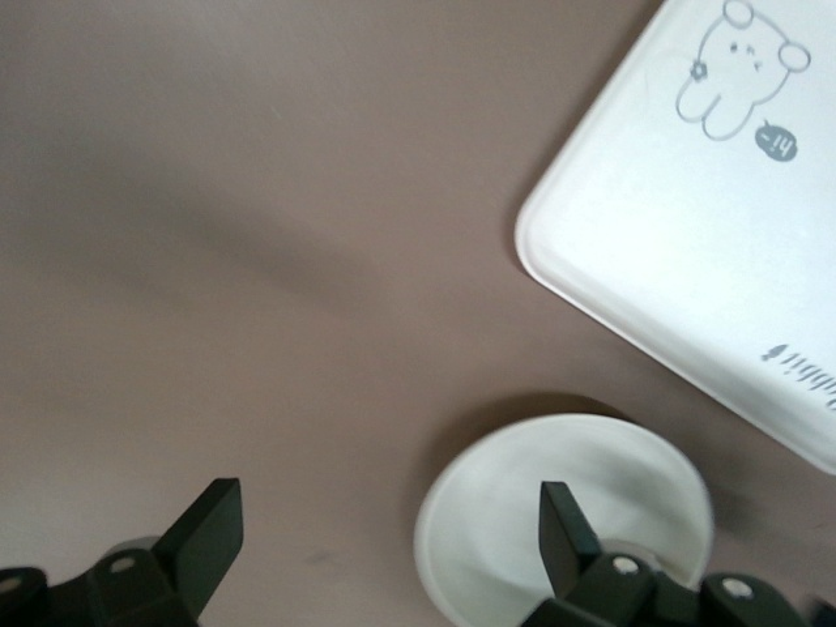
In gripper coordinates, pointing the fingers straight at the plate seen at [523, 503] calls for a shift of 0.08 meters to the right and 0.09 meters down.
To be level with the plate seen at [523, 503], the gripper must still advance 0.20 meters.
